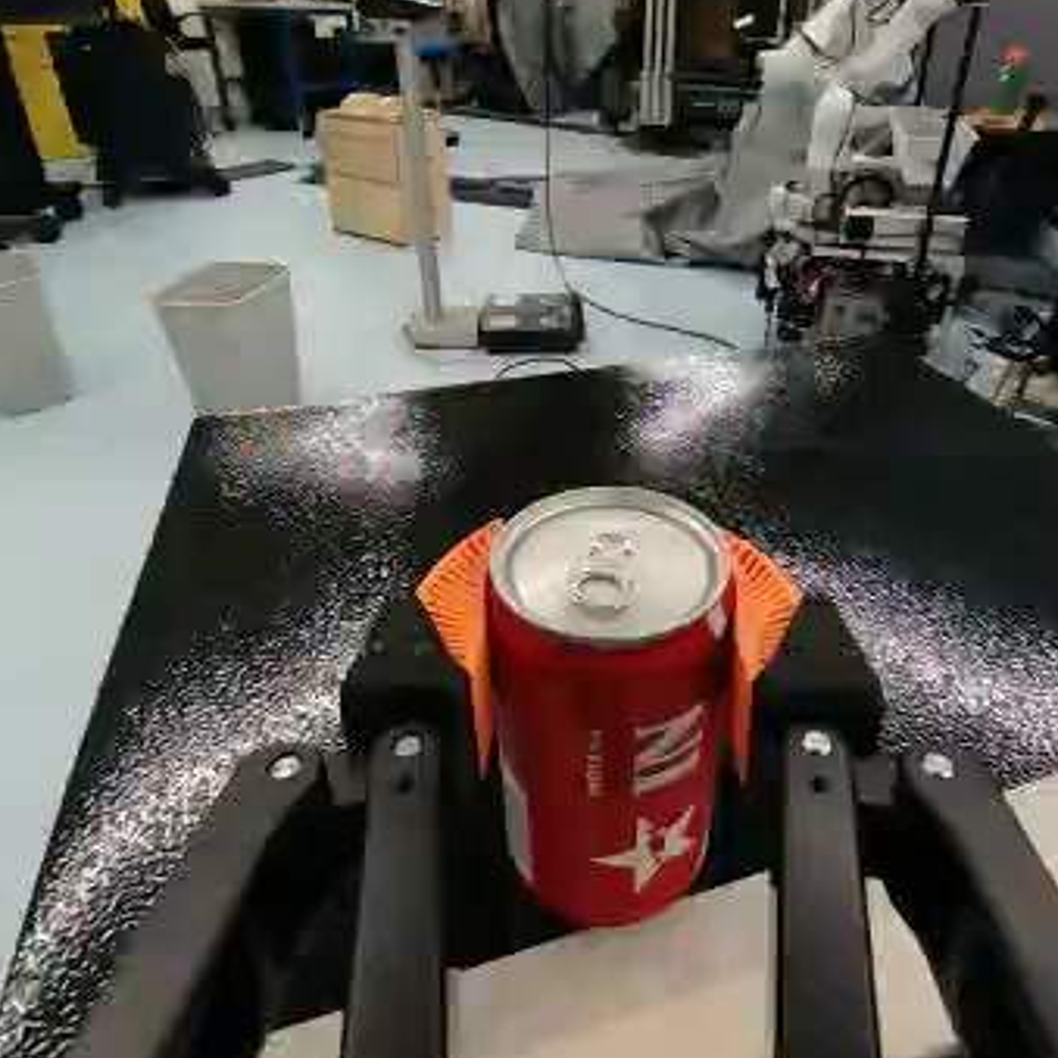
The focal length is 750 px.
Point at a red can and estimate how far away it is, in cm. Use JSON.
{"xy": [619, 734], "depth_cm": 15.8}
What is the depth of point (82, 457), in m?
1.90
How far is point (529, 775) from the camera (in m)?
0.17
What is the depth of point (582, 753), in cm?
16.2
